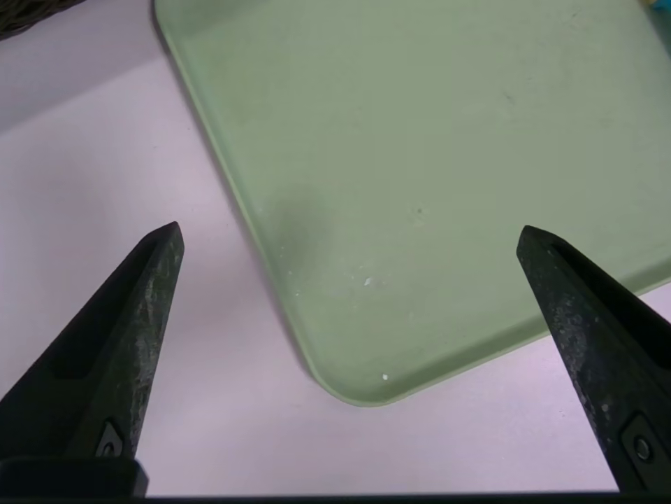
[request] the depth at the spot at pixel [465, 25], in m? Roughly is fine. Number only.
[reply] 0.25
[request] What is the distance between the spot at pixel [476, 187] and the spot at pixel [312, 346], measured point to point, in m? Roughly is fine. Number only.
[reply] 0.13
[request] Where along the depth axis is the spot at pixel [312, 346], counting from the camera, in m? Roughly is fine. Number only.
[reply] 0.25
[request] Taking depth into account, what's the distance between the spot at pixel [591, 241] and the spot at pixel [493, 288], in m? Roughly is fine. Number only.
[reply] 0.06
